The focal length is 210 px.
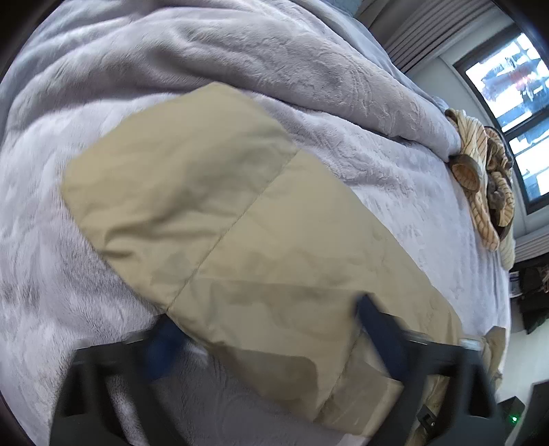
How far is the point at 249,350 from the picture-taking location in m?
0.08

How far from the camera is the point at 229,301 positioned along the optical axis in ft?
0.28

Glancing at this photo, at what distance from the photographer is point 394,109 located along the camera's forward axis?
0.20 metres

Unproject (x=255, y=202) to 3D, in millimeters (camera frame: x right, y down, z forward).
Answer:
(-10, -15, 105)

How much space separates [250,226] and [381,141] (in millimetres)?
218

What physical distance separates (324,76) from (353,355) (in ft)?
0.72

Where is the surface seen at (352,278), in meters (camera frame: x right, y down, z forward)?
(0.043, 0.025, 0.113)

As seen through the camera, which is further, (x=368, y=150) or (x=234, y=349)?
(x=368, y=150)

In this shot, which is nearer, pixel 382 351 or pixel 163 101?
pixel 382 351

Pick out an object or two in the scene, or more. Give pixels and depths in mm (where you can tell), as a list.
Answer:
- window [511, 85]
- cover [240, 62]: 122 mm

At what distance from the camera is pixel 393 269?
13.4 centimetres

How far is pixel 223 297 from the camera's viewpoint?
0.279 feet

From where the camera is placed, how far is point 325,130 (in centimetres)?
16.9

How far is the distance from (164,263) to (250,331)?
46mm

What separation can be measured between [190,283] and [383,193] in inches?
7.81

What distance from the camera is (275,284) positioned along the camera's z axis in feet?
0.31

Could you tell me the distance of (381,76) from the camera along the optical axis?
0.574ft

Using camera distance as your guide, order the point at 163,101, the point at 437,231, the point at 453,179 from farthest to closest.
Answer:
1. the point at 453,179
2. the point at 437,231
3. the point at 163,101
